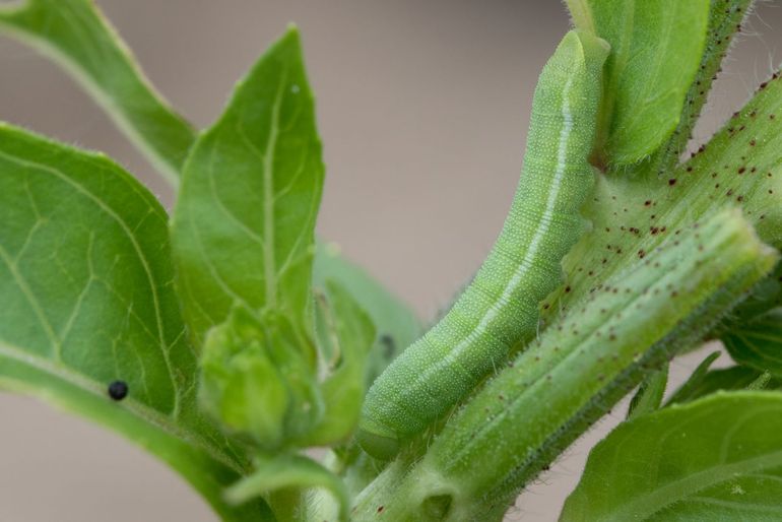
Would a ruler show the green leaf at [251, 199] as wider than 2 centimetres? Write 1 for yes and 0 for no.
0
